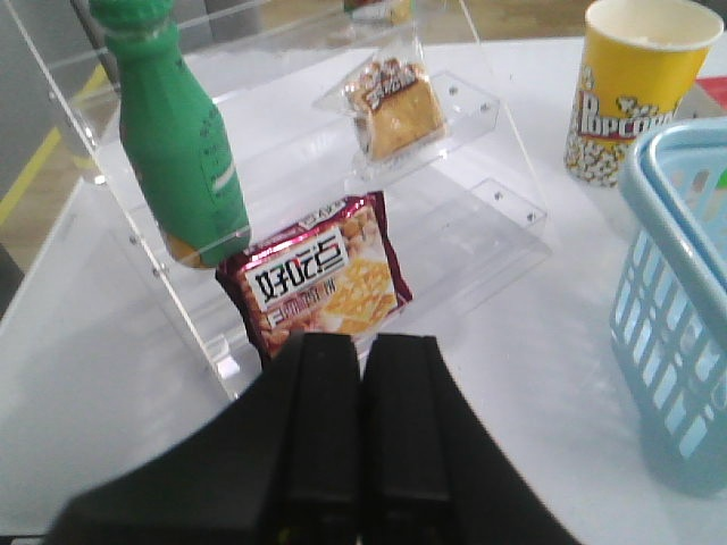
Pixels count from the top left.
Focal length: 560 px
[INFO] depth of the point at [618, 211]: 0.596 metres
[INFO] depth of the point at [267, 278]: 0.397 metres
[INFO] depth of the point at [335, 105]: 0.463 metres
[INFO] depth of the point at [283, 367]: 0.096 metres
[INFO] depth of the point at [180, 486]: 0.065 metres
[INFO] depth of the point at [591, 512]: 0.388 metres
